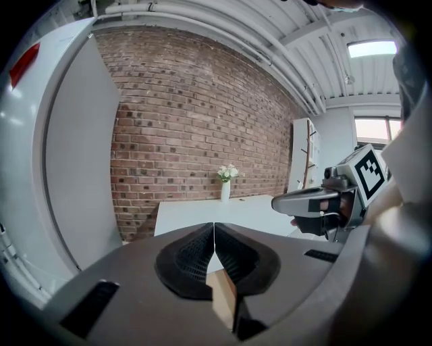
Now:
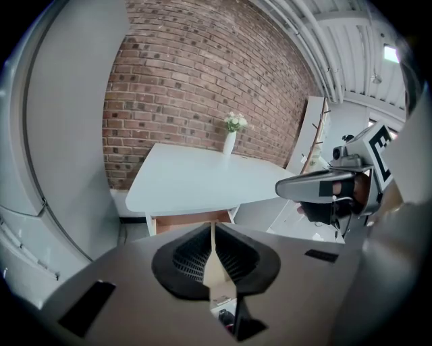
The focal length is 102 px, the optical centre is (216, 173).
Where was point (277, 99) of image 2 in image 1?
[264, 136]
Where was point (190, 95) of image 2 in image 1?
[185, 157]
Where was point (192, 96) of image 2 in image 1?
[186, 158]
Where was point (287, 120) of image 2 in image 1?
[277, 151]
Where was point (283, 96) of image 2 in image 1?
[268, 132]
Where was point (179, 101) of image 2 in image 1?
[176, 164]
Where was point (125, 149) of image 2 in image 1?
[134, 209]
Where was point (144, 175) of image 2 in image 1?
hidden
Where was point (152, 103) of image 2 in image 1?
[153, 169]
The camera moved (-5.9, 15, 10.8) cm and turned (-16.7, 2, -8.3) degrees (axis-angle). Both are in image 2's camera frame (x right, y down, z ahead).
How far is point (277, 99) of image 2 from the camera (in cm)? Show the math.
In image 1: (264, 136)
Lens distortion: too large to triangulate
Depth ≈ 90.1 cm
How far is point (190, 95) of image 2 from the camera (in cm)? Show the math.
In image 1: (185, 157)
Lens distortion: too large to triangulate
Depth ≈ 58.6 cm
